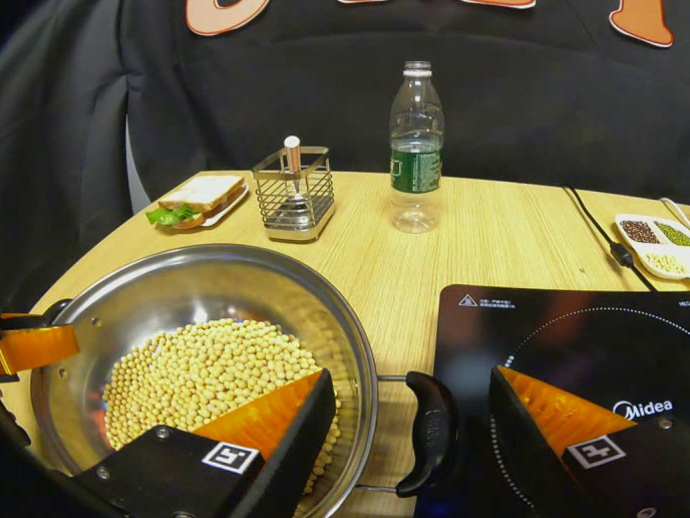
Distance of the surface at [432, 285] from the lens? Seen from the camera, the surface at [432, 285] lies at a depth of 0.309 metres.
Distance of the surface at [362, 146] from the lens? Seen from the camera, the surface at [362, 146] lies at a depth of 0.588 metres.
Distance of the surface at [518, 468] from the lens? Seen from the camera, the surface at [518, 468] lies at a depth of 0.082 metres.
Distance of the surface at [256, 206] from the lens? Seen from the camera, the surface at [256, 206] lies at a depth of 0.485 metres.
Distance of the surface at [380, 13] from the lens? Seen from the camera, the surface at [380, 13] lies at a depth of 0.398 metres.
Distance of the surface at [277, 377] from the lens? Seen from the camera, the surface at [277, 377] lies at a depth of 0.213 metres.
